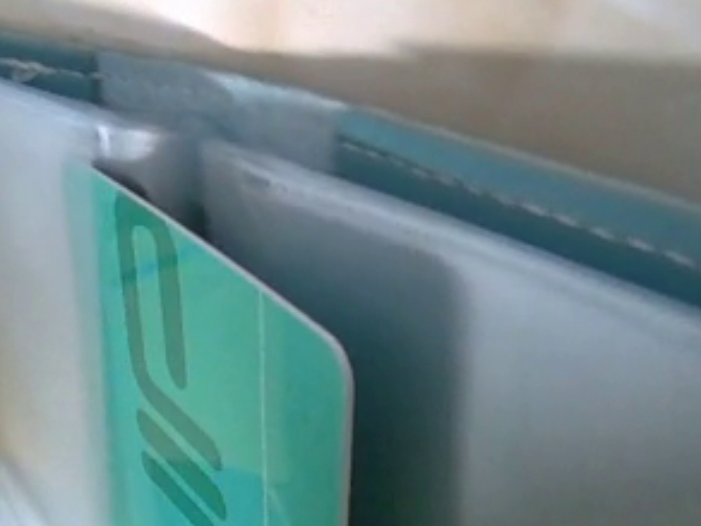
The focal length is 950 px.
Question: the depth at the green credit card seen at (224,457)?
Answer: 3.7 in

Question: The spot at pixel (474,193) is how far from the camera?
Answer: 3.1 in

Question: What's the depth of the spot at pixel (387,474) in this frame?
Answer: 3.4 in

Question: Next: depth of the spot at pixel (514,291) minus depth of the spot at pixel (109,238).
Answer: -1.2 in

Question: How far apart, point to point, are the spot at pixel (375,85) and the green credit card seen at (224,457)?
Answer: 1.6 in

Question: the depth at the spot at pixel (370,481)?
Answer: 3.4 in

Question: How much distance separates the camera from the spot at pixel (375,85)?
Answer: 3.5 in

